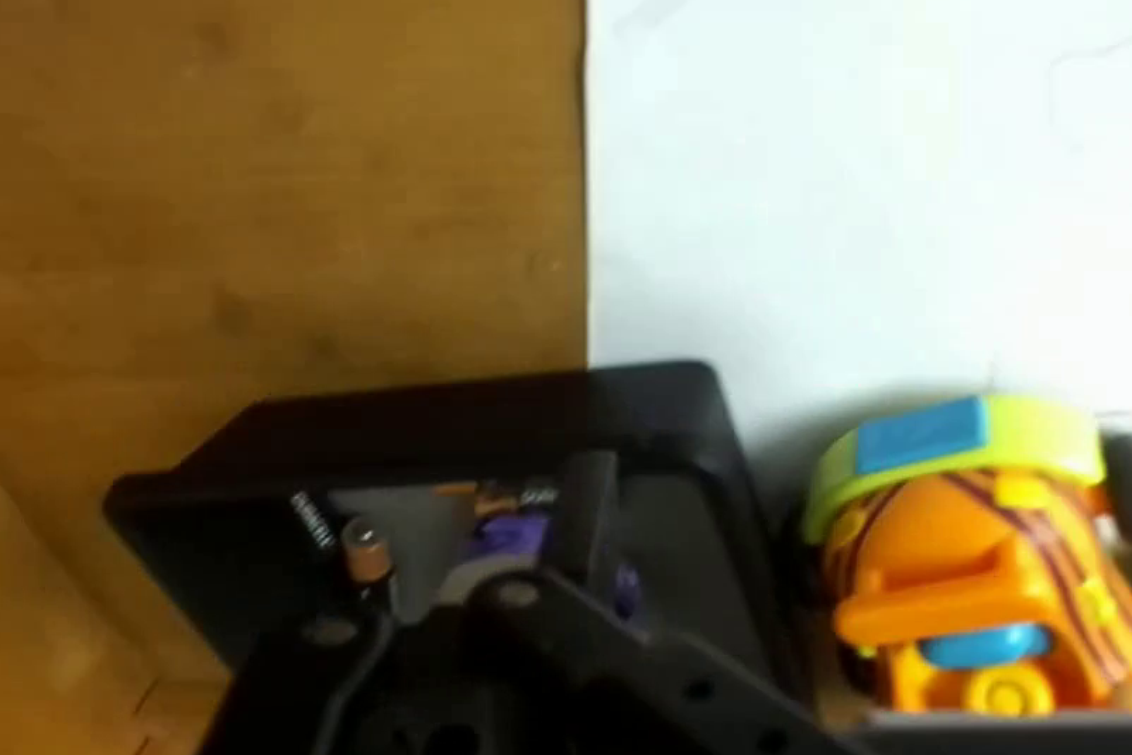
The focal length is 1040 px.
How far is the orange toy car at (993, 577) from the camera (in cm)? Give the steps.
Actual span ≈ 6.2 cm
Opposite edges: (832, 627), (1104, 543)
Span in pixels = √((1104 − 832)² + (627 − 543)²) = 285 px
Distance from the camera = focal length × actual span / span in pixels = 1040 × 6.2 / 285 = 22.6 cm
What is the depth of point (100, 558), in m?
0.373
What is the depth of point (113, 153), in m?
0.254
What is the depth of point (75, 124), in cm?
25.1
